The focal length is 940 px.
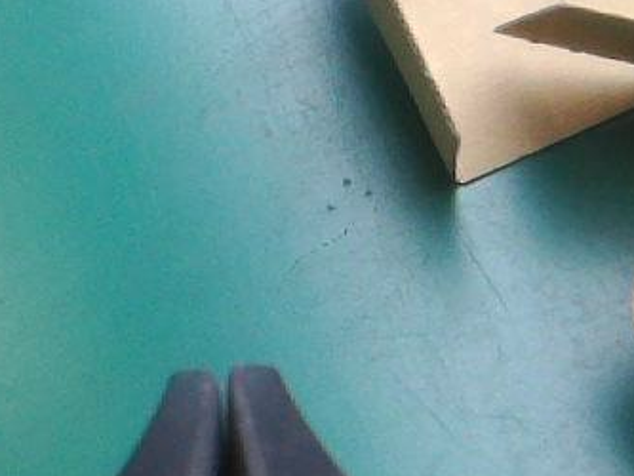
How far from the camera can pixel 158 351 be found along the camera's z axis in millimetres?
388

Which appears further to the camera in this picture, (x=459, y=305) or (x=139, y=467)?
(x=459, y=305)

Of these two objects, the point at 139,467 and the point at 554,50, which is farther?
the point at 554,50

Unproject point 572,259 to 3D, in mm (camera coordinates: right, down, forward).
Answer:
(96, 8, 373)

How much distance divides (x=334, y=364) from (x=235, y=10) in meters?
0.185

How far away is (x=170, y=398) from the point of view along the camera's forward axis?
0.107 metres

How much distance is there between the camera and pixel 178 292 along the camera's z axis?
397 millimetres

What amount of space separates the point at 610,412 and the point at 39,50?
1.020 feet

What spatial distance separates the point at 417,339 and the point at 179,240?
0.364 feet

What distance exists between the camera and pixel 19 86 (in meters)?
0.458

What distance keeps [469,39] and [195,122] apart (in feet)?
0.418

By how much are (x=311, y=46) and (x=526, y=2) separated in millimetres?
95

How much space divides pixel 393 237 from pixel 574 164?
7.6 centimetres

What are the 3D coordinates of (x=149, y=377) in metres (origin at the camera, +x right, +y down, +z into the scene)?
(-0.069, 0.058, 0.384)

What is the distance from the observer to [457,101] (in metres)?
0.408

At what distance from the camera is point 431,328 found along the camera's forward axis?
371 millimetres

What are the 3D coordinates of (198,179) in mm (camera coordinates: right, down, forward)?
(-53, -26, 417)

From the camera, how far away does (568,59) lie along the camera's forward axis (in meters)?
0.407

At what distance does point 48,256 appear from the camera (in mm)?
416

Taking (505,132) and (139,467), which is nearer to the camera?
(139,467)

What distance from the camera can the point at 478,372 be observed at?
14.24 inches
